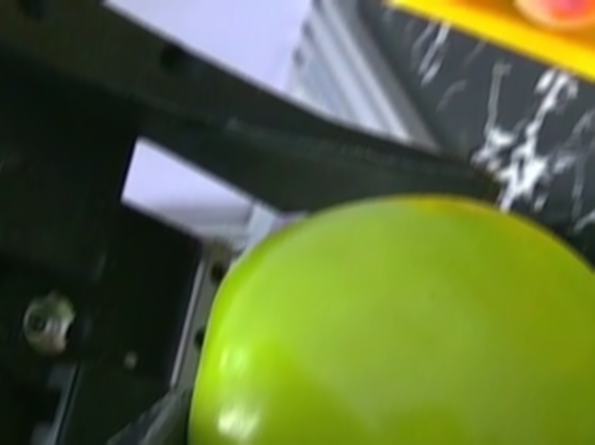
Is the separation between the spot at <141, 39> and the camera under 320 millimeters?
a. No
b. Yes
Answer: b
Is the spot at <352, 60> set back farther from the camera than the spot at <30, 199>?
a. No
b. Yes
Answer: b
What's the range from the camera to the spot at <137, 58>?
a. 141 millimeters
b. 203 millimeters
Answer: b
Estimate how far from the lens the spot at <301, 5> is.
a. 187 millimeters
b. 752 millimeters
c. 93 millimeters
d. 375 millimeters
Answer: b
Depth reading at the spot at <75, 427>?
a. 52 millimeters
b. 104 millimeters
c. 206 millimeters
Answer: c
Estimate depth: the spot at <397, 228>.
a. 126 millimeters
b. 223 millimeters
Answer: a
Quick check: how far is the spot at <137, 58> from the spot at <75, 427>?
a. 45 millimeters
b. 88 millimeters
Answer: b
